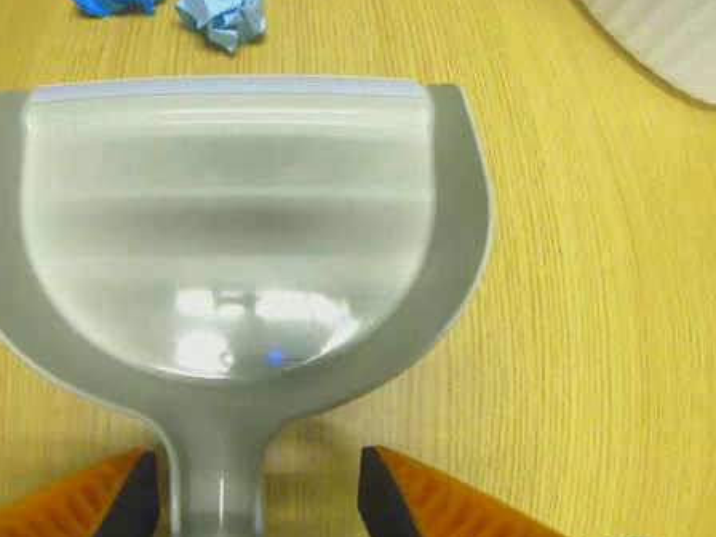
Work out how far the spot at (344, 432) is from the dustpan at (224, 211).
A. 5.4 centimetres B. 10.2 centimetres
B. 10.2 centimetres
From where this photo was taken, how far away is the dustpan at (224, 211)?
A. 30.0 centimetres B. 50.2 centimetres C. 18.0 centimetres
C. 18.0 centimetres
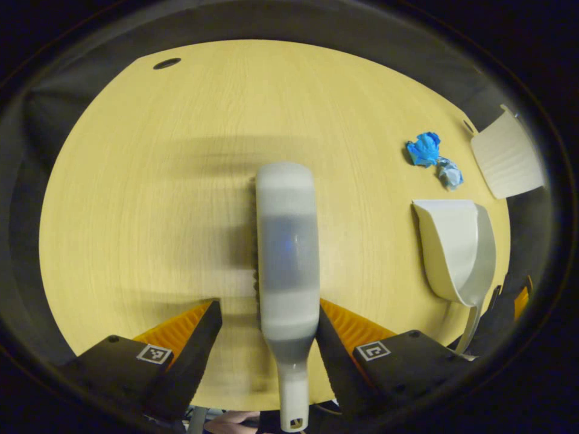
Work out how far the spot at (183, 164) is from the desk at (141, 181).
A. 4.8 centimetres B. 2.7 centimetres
A. 4.8 centimetres
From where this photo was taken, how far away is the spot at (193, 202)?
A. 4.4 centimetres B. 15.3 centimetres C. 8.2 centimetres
B. 15.3 centimetres
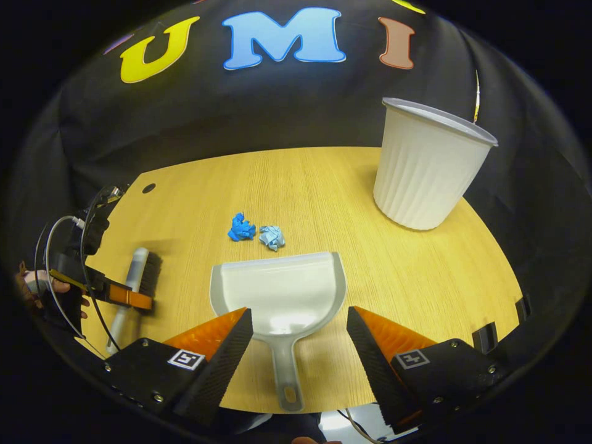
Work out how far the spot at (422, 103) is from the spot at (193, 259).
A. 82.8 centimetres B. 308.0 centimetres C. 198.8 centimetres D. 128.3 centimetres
A. 82.8 centimetres
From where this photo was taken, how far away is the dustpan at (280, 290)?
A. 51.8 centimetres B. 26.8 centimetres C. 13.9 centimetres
B. 26.8 centimetres
